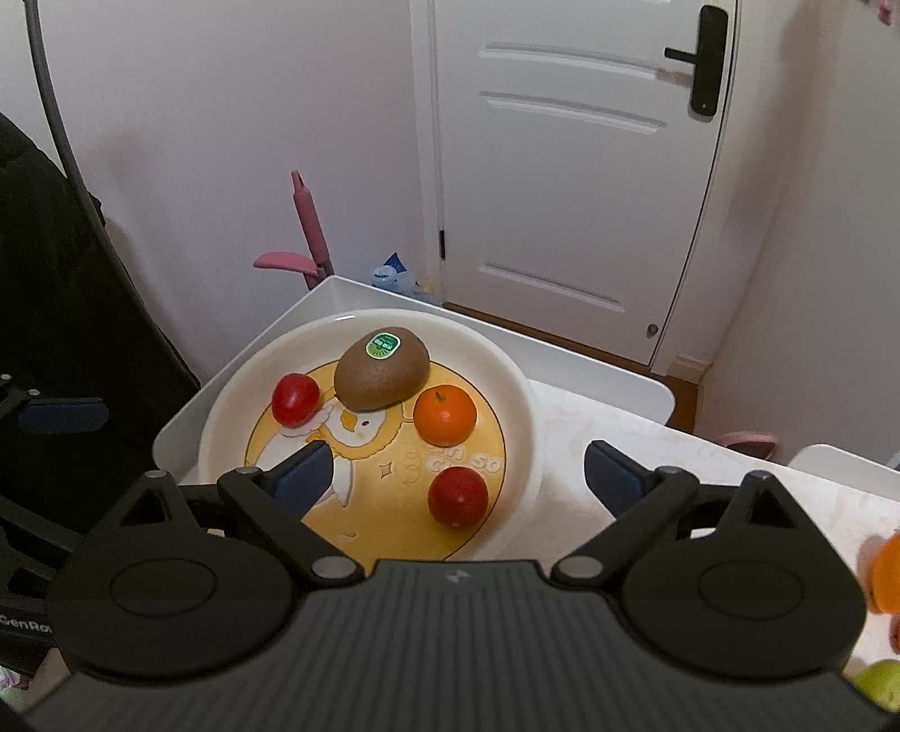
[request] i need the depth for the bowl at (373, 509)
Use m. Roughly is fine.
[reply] 0.22m.
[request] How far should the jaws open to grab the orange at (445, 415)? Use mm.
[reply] 37mm or so.
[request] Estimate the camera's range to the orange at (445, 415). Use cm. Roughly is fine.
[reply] That's 24cm.
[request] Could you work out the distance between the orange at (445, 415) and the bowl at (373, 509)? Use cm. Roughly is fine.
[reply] 7cm or so.
